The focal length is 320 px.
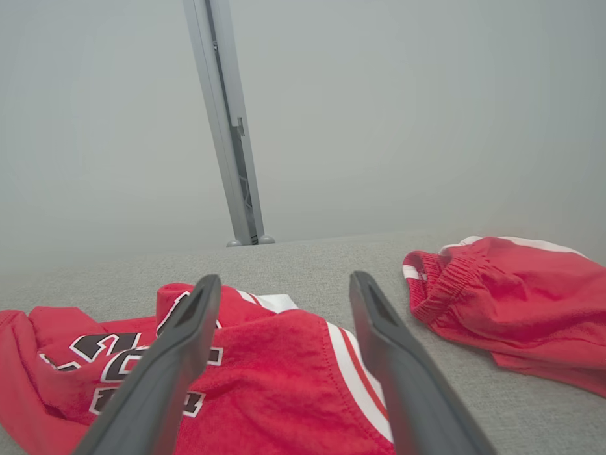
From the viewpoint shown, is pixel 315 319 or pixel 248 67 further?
pixel 248 67

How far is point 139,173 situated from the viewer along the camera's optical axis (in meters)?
0.657

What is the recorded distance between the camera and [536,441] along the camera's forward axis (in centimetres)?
17.5

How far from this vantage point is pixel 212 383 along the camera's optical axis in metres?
0.164

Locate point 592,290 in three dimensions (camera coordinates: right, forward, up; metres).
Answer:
(0.225, 0.255, -0.049)

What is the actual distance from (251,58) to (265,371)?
573 mm

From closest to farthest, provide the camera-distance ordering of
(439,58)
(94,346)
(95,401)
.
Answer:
(95,401)
(94,346)
(439,58)

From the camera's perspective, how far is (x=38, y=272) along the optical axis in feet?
1.395

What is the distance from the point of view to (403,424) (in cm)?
6.5

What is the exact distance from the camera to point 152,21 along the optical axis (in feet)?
1.816

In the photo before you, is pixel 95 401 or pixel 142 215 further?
pixel 142 215

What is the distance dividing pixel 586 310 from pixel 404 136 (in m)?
0.492

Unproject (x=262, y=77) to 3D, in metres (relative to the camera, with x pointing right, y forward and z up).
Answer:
(-0.077, 0.601, 0.271)

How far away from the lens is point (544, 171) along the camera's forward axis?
26.62 inches

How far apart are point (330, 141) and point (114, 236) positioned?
0.526 meters

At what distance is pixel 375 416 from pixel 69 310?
0.929 ft

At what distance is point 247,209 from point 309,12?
379mm

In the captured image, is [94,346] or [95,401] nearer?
[95,401]

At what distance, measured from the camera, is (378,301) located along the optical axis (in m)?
0.092

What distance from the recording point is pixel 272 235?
28.93 inches

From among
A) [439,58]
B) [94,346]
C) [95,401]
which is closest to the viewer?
[95,401]

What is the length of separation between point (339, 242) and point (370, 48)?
1.216ft

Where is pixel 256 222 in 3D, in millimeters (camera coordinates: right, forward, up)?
(-107, 723, 11)
